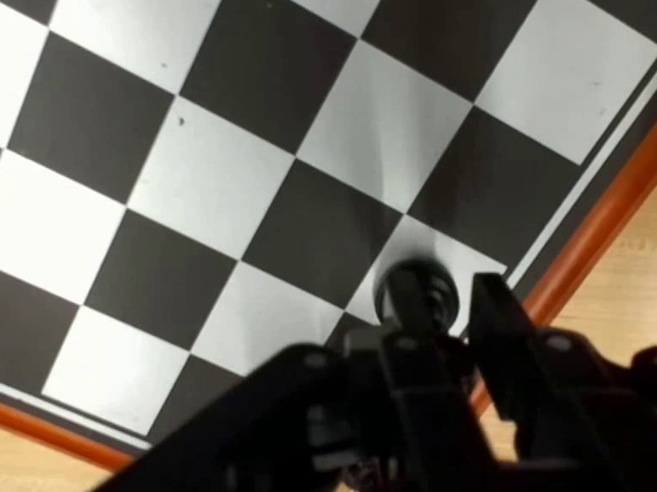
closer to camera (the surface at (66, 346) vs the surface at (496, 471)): the surface at (496, 471)
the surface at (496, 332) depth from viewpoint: 6 inches
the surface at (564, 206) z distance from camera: 8 inches
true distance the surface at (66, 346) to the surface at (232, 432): 6 inches
